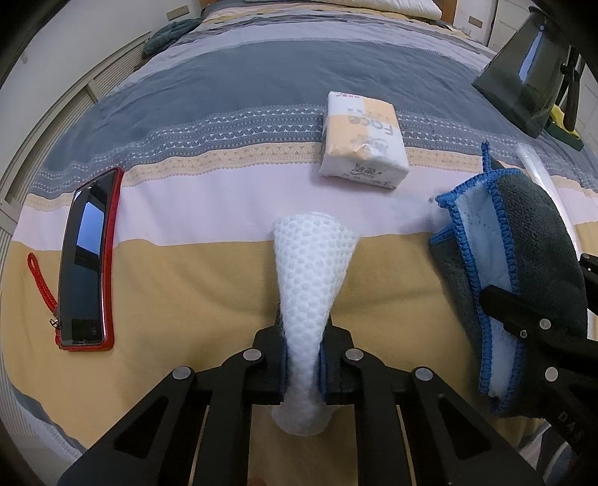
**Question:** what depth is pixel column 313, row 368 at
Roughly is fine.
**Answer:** 8 centimeters or so.

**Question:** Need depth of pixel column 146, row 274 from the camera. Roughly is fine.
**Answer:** It's roughly 11 centimeters from the lens.

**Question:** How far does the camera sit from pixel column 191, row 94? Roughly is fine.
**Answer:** Around 19 centimeters.

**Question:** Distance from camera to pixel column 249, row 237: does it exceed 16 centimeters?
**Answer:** No.

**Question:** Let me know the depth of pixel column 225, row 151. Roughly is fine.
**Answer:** It's 14 centimeters away.

